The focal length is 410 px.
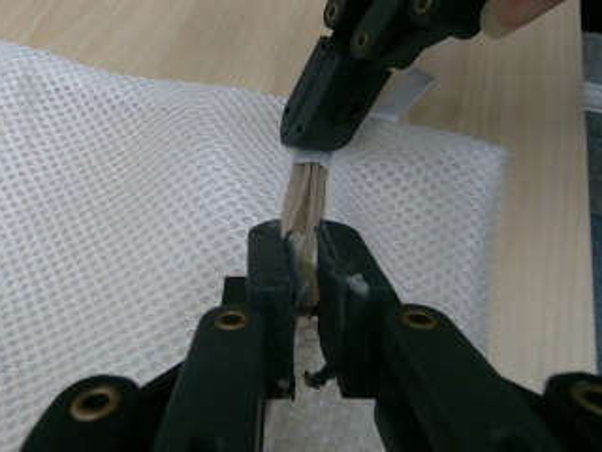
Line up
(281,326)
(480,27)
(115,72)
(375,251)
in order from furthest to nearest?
(115,72), (375,251), (480,27), (281,326)

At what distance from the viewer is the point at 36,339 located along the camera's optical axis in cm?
12.9

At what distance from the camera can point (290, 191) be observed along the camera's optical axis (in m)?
0.153

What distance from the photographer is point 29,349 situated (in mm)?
128

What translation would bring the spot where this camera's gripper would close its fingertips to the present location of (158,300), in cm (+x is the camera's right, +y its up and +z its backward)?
(-4.9, -1.8, -2.4)

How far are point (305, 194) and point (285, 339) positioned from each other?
82mm

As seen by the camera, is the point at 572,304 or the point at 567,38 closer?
the point at 572,304

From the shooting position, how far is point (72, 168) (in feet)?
0.528

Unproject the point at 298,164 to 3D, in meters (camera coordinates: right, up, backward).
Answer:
(-0.001, 0.024, -0.161)

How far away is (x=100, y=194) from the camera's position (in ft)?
0.511

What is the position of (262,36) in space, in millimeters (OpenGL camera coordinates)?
(-20, 96, -206)

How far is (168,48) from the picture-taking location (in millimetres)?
198

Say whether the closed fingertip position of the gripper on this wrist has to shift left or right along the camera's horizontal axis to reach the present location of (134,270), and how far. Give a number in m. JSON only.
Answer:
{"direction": "left", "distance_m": 0.060}

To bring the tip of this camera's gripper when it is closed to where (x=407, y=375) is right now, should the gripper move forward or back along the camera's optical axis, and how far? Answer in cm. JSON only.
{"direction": "back", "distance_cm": 5.3}

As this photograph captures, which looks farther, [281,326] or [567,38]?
[567,38]

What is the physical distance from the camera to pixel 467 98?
19.4 centimetres

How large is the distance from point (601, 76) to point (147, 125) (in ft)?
4.613

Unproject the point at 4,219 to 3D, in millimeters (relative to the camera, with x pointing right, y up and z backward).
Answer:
(-114, 3, -148)

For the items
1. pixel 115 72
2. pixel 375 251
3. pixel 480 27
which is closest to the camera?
pixel 480 27

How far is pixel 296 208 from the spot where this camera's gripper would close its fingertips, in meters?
0.037

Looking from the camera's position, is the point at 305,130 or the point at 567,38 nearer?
the point at 305,130

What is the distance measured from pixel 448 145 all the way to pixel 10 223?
171 mm

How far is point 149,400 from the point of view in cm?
5.8

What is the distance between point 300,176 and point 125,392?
11.4 centimetres

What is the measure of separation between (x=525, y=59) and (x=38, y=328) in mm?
242

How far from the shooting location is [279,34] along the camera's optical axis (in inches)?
8.18

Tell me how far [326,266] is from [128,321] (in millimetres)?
83
